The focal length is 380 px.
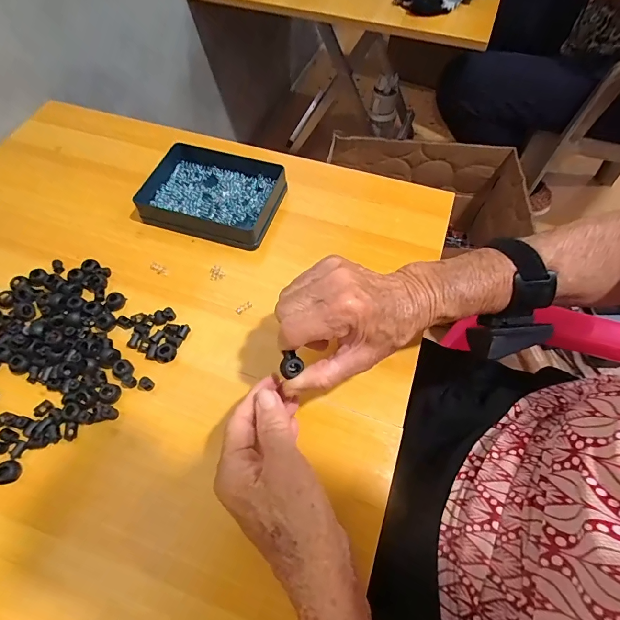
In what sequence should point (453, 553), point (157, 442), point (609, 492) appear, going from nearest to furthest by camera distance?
point (609, 492) → point (453, 553) → point (157, 442)

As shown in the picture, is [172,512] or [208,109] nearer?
[172,512]

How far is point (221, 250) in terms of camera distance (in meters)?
0.42

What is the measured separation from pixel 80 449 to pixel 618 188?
154.0cm

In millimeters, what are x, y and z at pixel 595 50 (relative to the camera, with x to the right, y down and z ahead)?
(563, -511, 739)

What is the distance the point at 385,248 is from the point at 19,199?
17.63 inches

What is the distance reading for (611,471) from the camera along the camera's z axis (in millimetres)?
223

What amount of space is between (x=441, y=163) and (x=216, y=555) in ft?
2.94

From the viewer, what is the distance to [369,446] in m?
0.32

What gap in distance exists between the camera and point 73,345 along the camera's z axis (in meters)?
0.36

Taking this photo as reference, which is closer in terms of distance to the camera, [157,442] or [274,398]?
[274,398]

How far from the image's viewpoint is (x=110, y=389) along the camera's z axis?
33.8 cm

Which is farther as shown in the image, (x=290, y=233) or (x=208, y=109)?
(x=208, y=109)

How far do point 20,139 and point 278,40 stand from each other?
40.20 inches

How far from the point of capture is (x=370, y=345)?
268 mm

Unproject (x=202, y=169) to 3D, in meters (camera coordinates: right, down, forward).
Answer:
(-0.136, -0.177, 0.476)

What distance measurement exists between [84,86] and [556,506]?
0.82m

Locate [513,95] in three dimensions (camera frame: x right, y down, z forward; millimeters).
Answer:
(417, -438, 768)

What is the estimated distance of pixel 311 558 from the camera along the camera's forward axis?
20.7 cm

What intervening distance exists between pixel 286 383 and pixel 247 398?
0.101 feet

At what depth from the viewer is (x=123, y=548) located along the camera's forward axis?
11.28 inches

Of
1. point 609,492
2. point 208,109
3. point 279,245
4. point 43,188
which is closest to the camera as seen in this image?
point 609,492

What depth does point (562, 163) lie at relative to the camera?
3.876 feet
